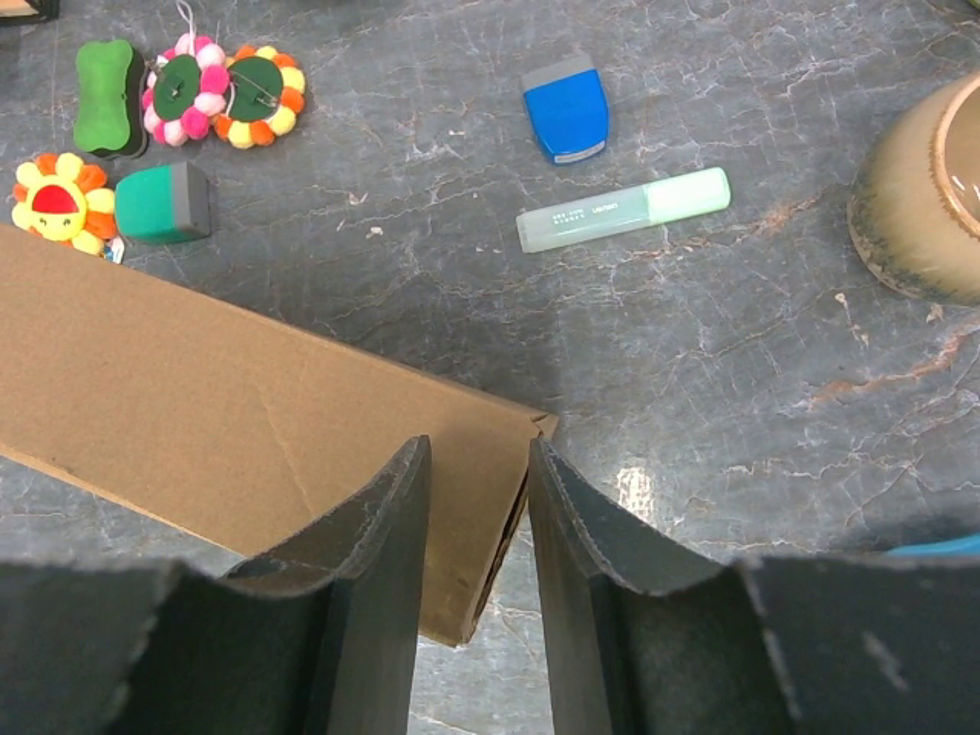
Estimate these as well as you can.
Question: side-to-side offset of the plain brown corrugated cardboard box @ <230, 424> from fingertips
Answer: 0.08 metres to the left

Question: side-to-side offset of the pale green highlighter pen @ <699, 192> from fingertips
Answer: 0.12 metres to the right

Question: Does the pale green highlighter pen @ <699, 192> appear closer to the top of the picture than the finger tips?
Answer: Yes

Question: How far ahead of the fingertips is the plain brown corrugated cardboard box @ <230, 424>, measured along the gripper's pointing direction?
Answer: About 0.02 metres

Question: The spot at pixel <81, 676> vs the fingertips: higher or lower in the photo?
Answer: Lower

